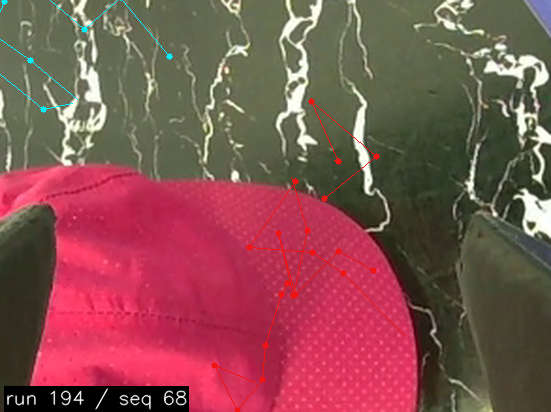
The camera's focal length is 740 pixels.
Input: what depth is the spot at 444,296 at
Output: 368 millimetres
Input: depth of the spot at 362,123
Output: 404 millimetres
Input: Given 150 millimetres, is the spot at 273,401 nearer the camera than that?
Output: no
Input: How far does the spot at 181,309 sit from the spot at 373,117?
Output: 179 millimetres
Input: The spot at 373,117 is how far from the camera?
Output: 400 millimetres
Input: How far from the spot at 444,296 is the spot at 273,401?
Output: 109 millimetres
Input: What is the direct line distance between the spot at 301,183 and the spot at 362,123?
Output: 51 millimetres
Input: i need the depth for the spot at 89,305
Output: 251 millimetres
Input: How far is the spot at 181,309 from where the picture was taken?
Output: 269 millimetres
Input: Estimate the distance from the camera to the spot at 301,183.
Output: 427 millimetres
